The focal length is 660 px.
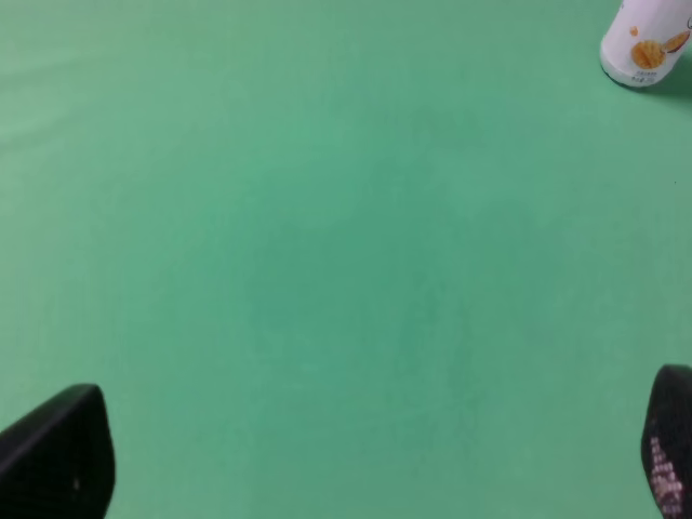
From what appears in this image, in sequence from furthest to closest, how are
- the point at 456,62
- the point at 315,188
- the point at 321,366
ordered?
the point at 456,62 > the point at 315,188 > the point at 321,366

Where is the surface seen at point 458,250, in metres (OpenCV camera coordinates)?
(0.069, -0.003, 0.396)

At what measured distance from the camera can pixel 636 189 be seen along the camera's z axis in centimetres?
42.3

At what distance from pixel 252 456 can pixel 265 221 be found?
13.8 centimetres

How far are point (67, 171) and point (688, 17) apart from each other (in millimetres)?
389

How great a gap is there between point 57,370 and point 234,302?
0.319ft

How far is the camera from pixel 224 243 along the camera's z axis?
38.9 centimetres

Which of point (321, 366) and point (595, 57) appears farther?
point (595, 57)

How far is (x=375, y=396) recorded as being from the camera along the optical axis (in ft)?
1.16

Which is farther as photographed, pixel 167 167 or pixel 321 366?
pixel 167 167

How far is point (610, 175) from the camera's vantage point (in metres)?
0.43

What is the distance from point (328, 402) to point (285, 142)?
0.17 m

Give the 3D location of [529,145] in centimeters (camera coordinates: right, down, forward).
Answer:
(12.1, -7.3, 43.5)

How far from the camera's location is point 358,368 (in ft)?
1.18

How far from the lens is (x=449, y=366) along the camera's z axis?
14.26 inches

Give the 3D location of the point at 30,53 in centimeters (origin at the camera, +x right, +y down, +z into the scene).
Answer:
(-21.2, -13.6, 44.7)

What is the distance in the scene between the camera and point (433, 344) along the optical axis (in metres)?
0.37

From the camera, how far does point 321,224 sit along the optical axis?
0.40m

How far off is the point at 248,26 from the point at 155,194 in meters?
0.15

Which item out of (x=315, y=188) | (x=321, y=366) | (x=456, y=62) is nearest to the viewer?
(x=321, y=366)

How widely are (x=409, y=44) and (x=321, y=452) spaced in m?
0.29

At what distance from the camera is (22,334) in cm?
35.7

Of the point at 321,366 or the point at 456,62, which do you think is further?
the point at 456,62
